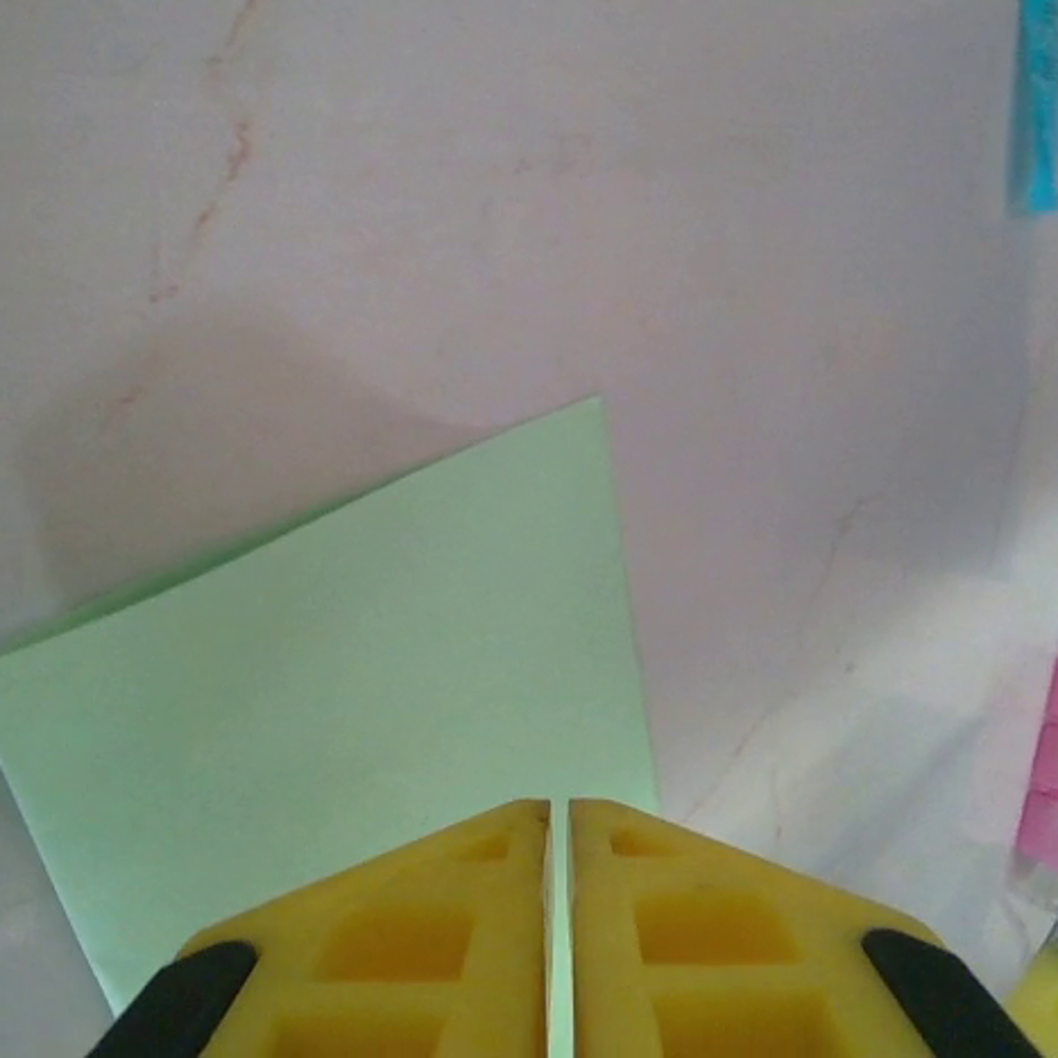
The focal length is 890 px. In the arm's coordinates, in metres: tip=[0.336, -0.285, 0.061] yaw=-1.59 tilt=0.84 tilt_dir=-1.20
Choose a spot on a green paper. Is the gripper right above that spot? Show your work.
Green paper: at (411, 662)
Where the gripper would land: (338, 734)
Gap right in the image: about 0.013 m
Gap up in the image: about 0.007 m
Image right, in the arm's axes = (cos(yaw), sin(yaw)) = (cos(-1.59), sin(-1.59)) = (-0.019, -1.000)
Image up, in the arm's axes = (-sin(yaw), cos(yaw)) = (1.000, -0.019)
Move = gap right * image right + gap up * image up = 0.013 * (-0.019, -1.000) + 0.007 * (1.000, -0.019) = (0.007, -0.013) m
New position = tip + move = (0.336, -0.285) + (0.007, -0.013) = (0.343, -0.298) m
Length of the move = sqrt(0.007^2 + (-0.013)^2) = 0.015 m
Lined up (within 0.02 m)? 0.015 < 0.02, so yes
